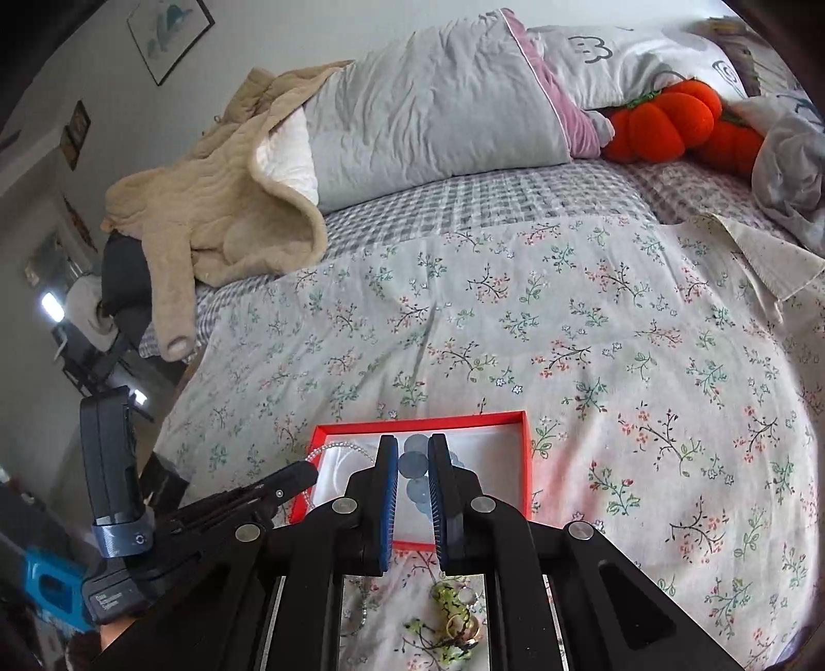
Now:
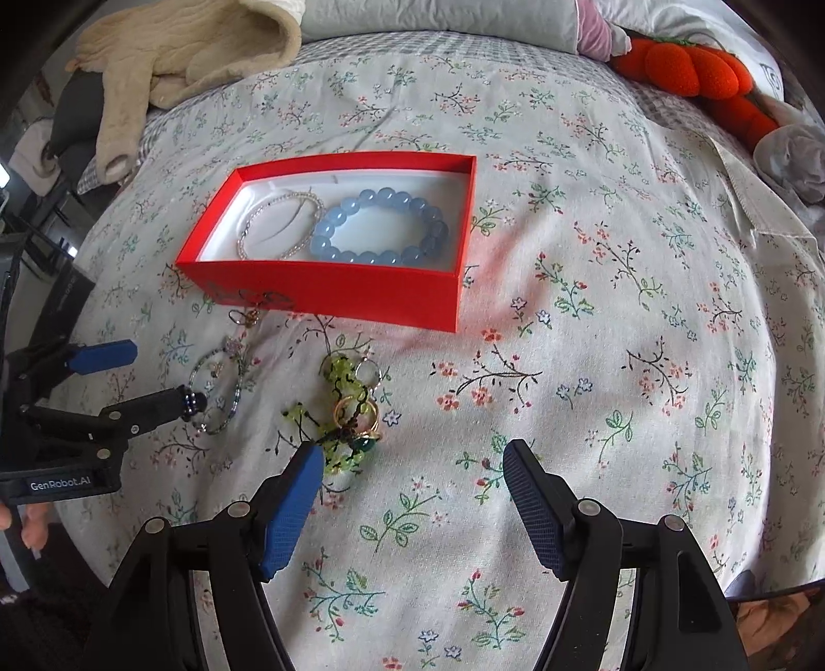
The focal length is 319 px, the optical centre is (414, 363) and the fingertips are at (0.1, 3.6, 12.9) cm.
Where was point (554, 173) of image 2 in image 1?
[593, 360]
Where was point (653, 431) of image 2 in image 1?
[694, 580]
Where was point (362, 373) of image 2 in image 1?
[463, 596]
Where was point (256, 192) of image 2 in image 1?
[341, 448]
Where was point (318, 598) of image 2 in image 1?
out of view
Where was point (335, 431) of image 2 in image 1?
[449, 641]
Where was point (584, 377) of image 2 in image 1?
[634, 559]
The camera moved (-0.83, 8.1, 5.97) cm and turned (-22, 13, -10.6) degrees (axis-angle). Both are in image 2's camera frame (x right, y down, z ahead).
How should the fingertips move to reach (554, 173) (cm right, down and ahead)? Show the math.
Match in image 1: (593, 360)
Lens distortion: too large to triangulate
Depth ≈ 21.9 cm
Right of the camera ≈ 12.1 cm
Down from the camera ≈ -16.4 cm
Offset = (right, down, depth) − fingertips = (12.1, -16.4, 21.9) − (0.1, 3.6, 12.9) = (12.0, -20.0, 9.0) cm
Between the fingers? no
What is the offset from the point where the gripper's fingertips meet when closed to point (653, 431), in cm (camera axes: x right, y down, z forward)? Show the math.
Match in image 1: (694, 580)
Lens distortion: too large to triangulate
Depth ≈ 14.8 cm
Right of the camera ≈ 14.3 cm
Down from the camera ≈ 4.1 cm
Offset = (right, down, depth) − fingertips = (14.3, 4.1, 14.8) − (0.1, 3.6, 12.9) = (14.2, 0.5, 1.9) cm
Between the fingers? no
